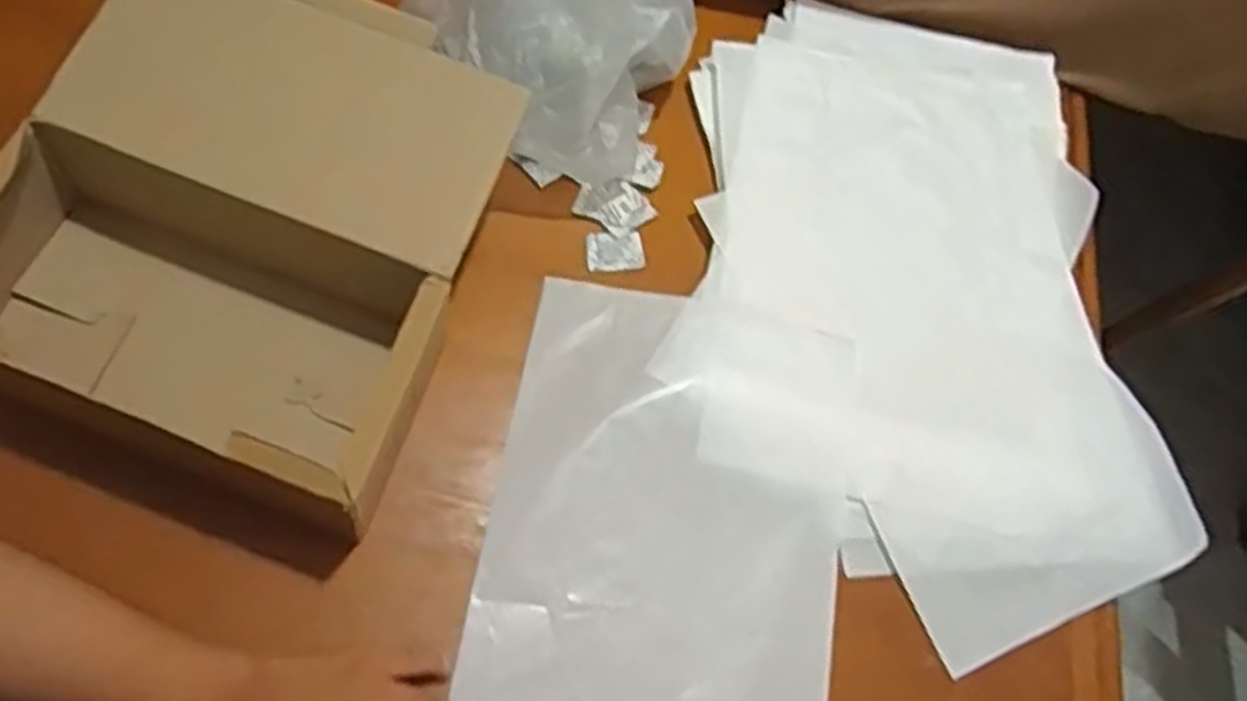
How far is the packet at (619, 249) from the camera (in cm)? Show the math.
Opposite edges: (585, 252), (645, 252)
Physical size ≈ 4.3 cm
Apparent size = 645 - 585 = 60 px
Focal length ≈ 960 px
Depth = focal length × physical size / apparent size = 960 × 4.3 / 60 = 68.8 cm
